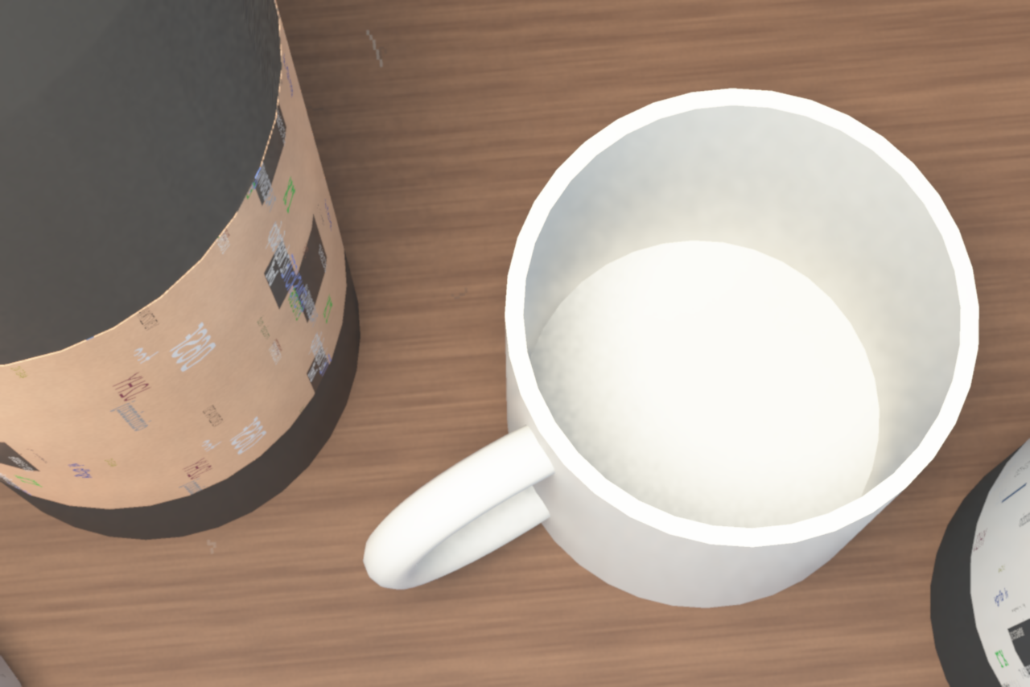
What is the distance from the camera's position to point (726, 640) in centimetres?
42.9

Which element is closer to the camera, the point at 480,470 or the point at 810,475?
the point at 480,470

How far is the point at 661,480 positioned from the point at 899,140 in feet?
0.306

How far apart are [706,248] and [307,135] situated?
0.442 feet

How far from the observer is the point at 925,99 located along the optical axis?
457 millimetres

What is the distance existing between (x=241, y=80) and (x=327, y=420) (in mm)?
169

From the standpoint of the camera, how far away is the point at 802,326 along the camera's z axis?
0.441 metres

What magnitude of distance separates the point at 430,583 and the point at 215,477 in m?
0.061

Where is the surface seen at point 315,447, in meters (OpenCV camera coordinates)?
(-0.042, 0.022, 0.431)

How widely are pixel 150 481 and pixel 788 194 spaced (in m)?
0.134

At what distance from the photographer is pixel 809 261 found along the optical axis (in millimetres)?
434

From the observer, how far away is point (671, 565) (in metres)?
0.379

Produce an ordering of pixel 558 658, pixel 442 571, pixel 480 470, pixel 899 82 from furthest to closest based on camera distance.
pixel 899 82, pixel 558 658, pixel 442 571, pixel 480 470

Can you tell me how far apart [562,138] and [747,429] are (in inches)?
3.00

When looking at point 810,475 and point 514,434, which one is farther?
point 810,475

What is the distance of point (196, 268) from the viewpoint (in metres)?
0.288

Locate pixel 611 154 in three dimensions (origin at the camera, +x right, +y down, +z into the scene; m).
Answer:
(0.017, -0.034, 0.370)

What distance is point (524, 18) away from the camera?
462 mm

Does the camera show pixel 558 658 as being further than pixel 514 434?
Yes

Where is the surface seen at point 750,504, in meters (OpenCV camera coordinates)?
(0.049, 0.034, 0.431)

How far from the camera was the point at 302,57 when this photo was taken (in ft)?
1.508

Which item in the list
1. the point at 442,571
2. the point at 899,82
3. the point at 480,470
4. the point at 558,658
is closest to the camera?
the point at 480,470

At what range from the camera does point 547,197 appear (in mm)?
361
